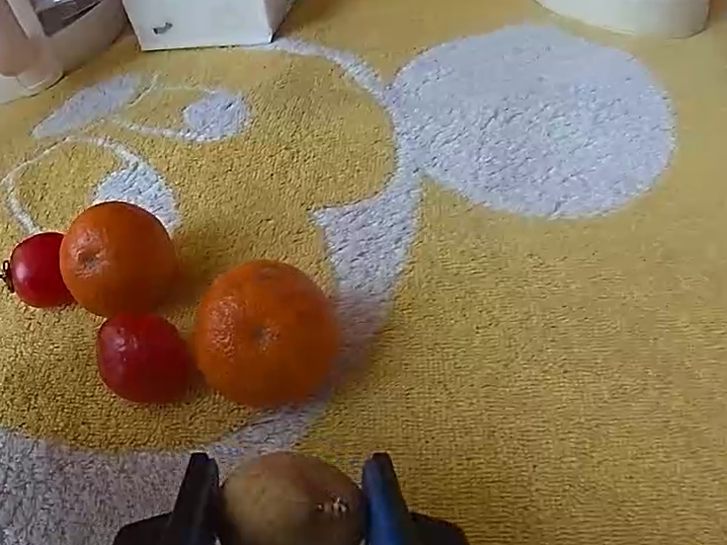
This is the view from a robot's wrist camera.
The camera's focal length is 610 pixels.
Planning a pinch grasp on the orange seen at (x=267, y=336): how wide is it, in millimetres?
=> ~39 millimetres.
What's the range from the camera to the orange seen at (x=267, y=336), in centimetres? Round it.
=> ~16 centimetres.
